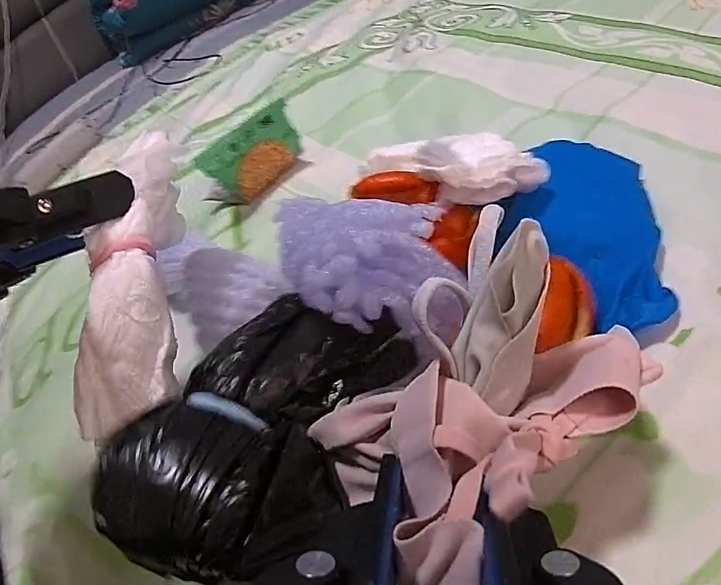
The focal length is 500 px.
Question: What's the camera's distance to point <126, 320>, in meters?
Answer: Roughly 0.157 m

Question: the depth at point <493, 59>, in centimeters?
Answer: Roughly 41.3 cm

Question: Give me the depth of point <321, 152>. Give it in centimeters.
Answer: Roughly 38.5 cm

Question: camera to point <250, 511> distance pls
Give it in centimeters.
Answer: Roughly 12.0 cm

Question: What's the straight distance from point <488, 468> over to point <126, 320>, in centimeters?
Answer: Roughly 12.5 cm

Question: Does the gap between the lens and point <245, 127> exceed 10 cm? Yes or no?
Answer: Yes

